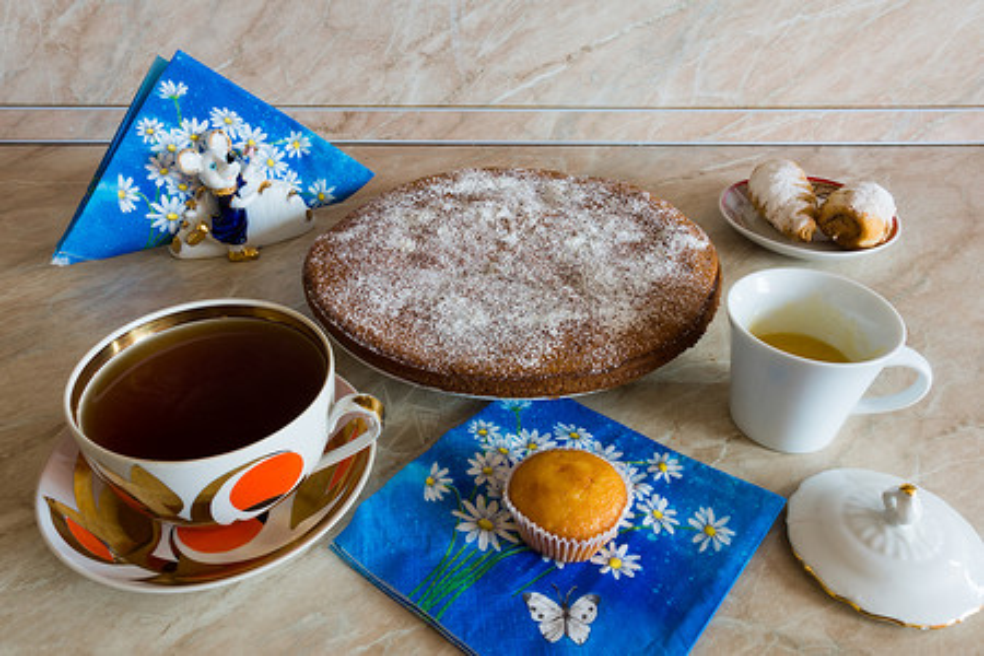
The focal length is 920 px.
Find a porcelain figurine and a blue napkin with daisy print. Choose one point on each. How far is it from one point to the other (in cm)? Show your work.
Porcelain figurine: at (235, 206), depth ≈ 59.3 cm
Blue napkin with daisy print: at (178, 125), depth ≈ 59.6 cm
Gap in the image plane ≈ 6.5 cm
Depth gap = 59.6 − 59.3 = 0.3 cm
Distance = √(gap in the image plane² + depth gap²) = √(6.5² + 0.3²) = 6.5 cm
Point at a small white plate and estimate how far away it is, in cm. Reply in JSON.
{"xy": [184, 547], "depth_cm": 39.7}
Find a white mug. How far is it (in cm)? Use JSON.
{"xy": [803, 381], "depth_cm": 42.6}
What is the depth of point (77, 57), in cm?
75.1
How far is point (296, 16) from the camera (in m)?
0.744
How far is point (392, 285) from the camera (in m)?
0.517
